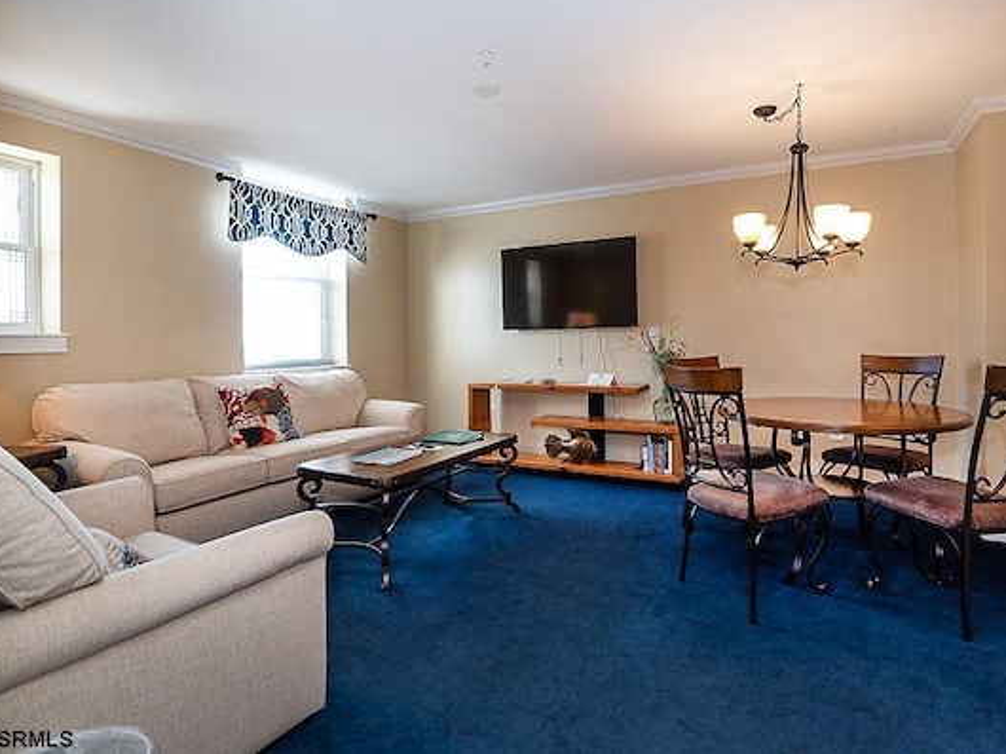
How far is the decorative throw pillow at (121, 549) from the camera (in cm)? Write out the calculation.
Endpoints: (87, 527), (143, 564)
True span ≈ 18.2 cm
Span in pixels = √((143 − 87)² + (564 − 527)²) = 67 px
Focal length ≈ 570 px
Distance from the camera = focal length × true span ÷ span in pixels = 570 × 18.2 ÷ 67 = 154.8 cm
